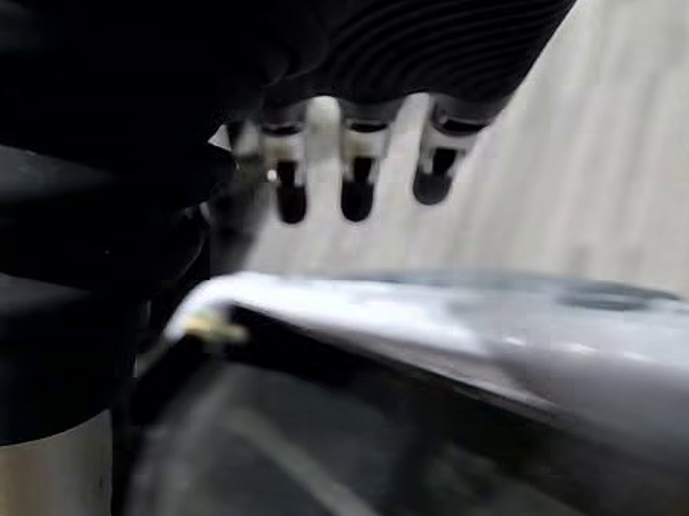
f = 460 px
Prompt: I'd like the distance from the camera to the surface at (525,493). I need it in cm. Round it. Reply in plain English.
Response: From where the picture was taken, the surface at (525,493) is about 10 centimetres away.

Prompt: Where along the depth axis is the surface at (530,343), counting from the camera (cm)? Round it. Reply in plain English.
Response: The surface at (530,343) lies at roughly 10 centimetres from the camera.

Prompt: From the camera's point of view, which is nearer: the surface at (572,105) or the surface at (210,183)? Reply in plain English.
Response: In this photo, of the surface at (572,105) and the surface at (210,183), the one closer to the camera is the surface at (210,183).

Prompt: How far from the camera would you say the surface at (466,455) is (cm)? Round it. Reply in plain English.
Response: The distance between the lens and the surface at (466,455) is 11 centimetres.

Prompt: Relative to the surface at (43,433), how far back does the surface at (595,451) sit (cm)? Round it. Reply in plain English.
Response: The surface at (595,451) sits deeper in the scene than the surface at (43,433), by 3 centimetres.

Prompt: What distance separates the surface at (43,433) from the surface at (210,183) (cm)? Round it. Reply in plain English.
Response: Straight-line distance, the surface at (43,433) to the surface at (210,183): 4 centimetres.

